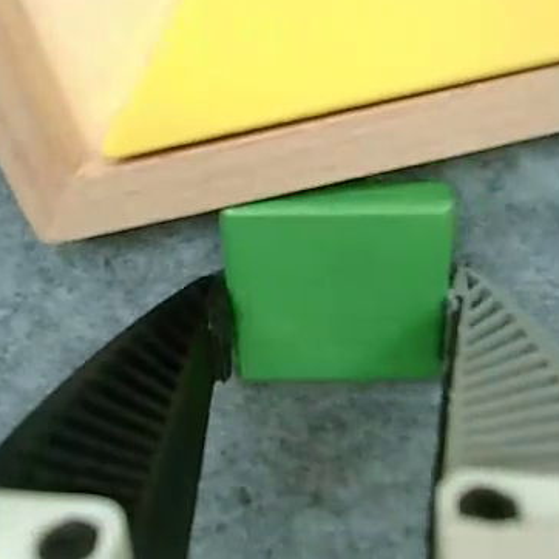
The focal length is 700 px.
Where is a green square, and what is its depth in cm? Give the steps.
Pixel: (335, 274)
Endpoints: (229, 286), (448, 280)
Apparent span = √((448 − 229)² + (286 − 280)²) = 219 px
Actual span ≈ 3.5 cm
Depth = focal length × actual span ÷ apparent span = 700 × 3.5 ÷ 219 = 11.2 cm
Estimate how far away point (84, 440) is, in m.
0.09
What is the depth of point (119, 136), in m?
0.10
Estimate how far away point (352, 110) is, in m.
0.10
